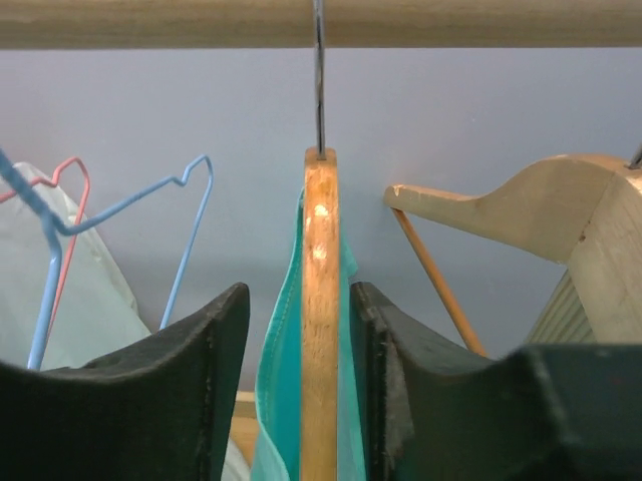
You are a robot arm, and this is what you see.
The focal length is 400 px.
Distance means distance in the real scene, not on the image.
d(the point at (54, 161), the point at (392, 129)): 0.348 m
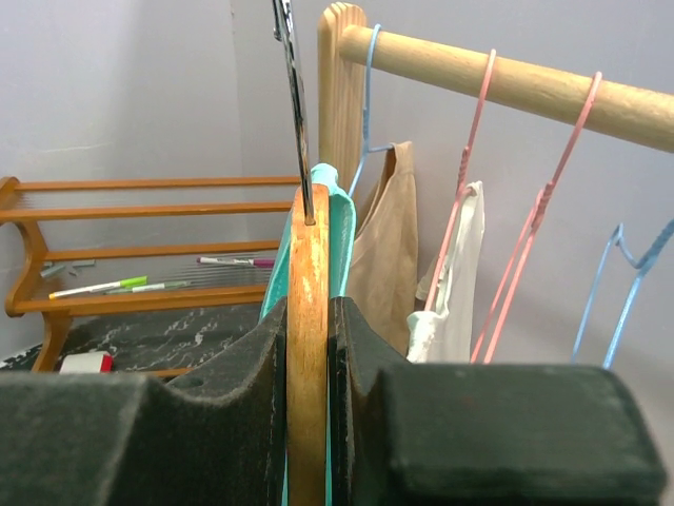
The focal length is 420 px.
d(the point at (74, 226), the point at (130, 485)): 0.828 m
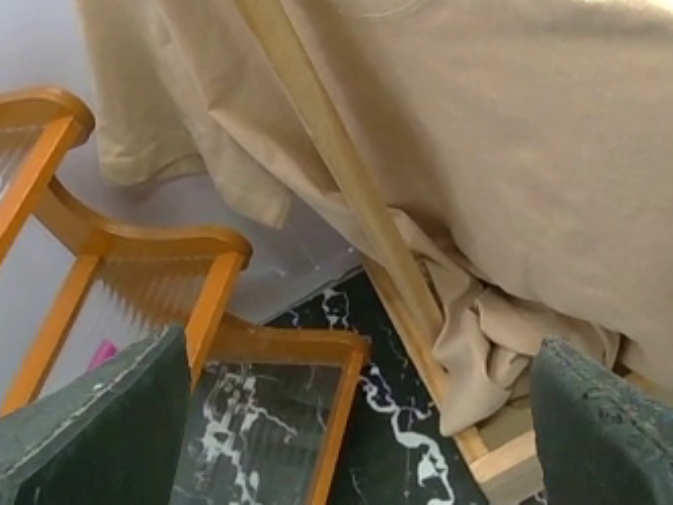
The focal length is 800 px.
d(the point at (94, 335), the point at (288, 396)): 0.169 m
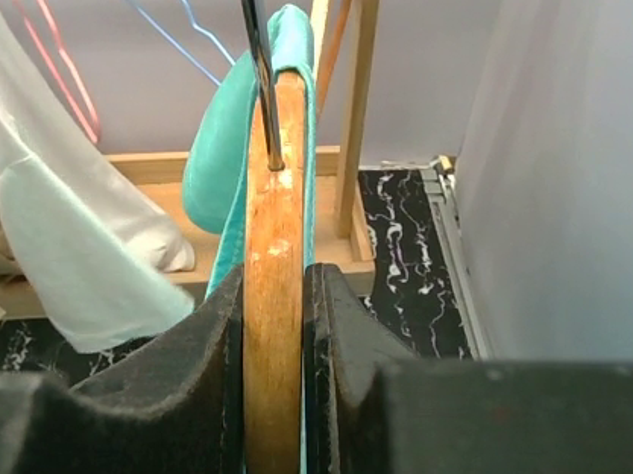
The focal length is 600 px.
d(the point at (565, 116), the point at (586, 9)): 0.094 m
